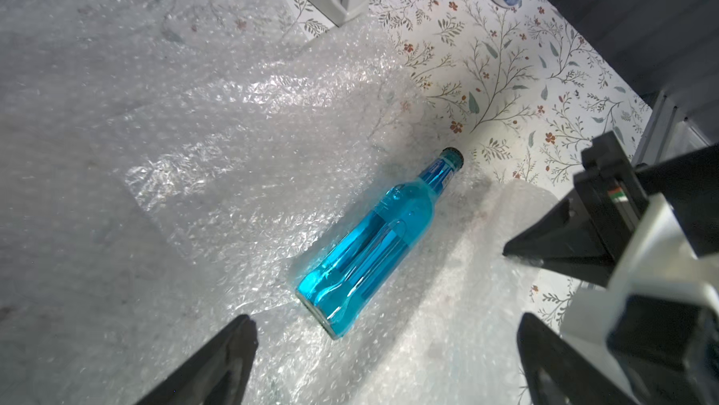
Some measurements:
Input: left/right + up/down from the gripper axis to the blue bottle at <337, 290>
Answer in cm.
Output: left by 3.7 cm, down by 8.4 cm
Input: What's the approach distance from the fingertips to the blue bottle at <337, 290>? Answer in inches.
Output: approximately 3.5 in
